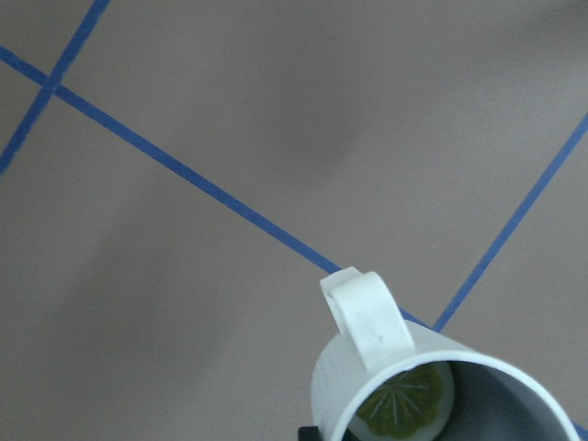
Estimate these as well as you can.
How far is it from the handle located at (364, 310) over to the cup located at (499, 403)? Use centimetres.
approx 8.7 centimetres
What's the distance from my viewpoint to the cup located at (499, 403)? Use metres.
Looks like 0.188 metres.
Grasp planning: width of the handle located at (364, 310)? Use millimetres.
That'd be about 23 millimetres.
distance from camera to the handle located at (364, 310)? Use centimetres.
Looks like 15.6 centimetres.
